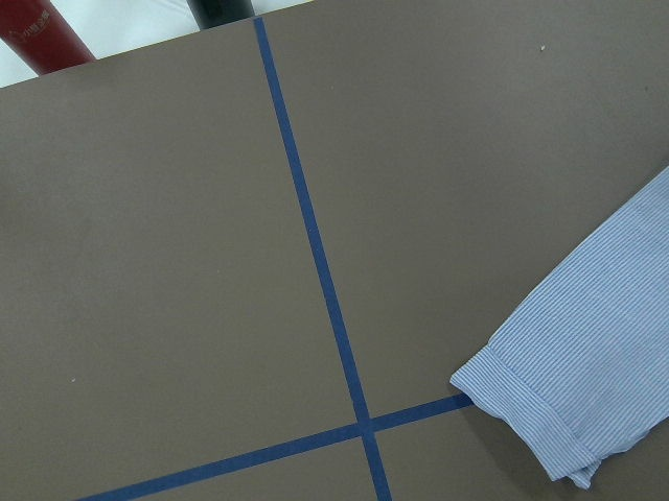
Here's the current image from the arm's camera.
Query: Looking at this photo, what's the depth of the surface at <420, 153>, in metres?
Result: About 0.431 metres.
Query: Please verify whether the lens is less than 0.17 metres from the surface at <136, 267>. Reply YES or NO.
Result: NO
